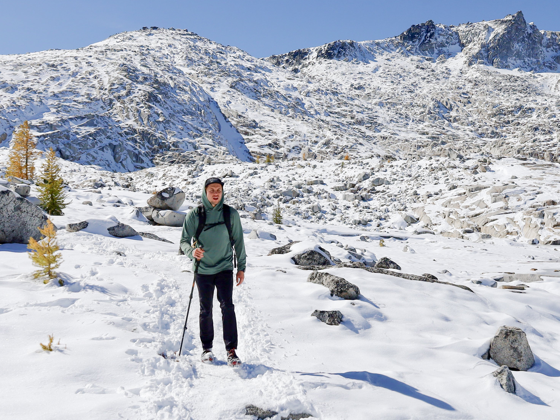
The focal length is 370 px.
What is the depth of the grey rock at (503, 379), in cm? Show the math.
Edge pixels: (498, 368), (515, 393)
Real size ≈ 37.9 cm
Size in pixels = sqrt((515 - 498)^2 + (393 - 368)^2) = 30 px
Depth = focal length * real size / size in pixels = 370 * 37.9 / 30 = 467.4 cm
